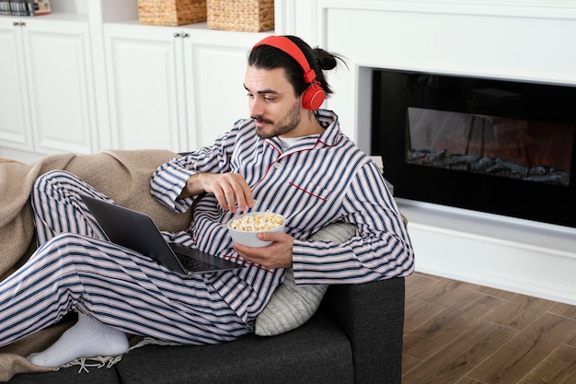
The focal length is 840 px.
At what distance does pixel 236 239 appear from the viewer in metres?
2.02

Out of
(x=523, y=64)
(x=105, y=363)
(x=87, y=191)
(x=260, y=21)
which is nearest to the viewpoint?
(x=105, y=363)

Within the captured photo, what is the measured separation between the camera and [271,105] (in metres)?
2.20

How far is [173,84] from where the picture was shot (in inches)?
160

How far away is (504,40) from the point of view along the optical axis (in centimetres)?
301

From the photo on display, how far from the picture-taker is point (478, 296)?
3.17 meters

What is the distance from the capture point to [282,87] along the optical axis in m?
2.20

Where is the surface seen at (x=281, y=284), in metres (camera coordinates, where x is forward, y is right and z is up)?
(2.16, -0.02, -0.24)

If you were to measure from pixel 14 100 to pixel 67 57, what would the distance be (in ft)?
1.84

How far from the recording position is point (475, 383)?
8.36 feet

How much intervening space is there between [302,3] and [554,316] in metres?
1.57

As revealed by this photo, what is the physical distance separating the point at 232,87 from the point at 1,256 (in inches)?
74.3

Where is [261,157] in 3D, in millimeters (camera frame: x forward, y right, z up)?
(2328, -72, 94)

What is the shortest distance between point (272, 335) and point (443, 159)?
166 centimetres

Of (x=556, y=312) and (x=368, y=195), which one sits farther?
(x=556, y=312)

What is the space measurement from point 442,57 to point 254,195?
1.22 meters

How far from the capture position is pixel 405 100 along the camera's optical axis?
11.4 ft

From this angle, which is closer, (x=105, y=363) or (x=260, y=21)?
(x=105, y=363)

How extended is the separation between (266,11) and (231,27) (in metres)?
0.18

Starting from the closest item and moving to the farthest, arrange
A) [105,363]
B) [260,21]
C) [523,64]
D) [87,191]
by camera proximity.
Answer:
[105,363] → [87,191] → [523,64] → [260,21]

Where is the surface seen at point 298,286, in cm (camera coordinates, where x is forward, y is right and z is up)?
(212, 3, -24)

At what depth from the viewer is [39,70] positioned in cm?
459

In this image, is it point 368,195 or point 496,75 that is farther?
point 496,75
